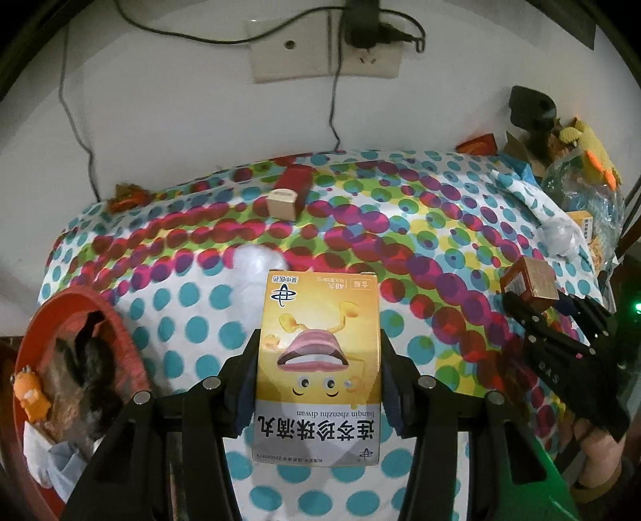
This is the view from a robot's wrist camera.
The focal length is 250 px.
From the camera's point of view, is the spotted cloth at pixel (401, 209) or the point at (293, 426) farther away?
The spotted cloth at pixel (401, 209)
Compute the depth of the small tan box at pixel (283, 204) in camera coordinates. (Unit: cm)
23.1 cm
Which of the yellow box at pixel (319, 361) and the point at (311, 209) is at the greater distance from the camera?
The point at (311, 209)
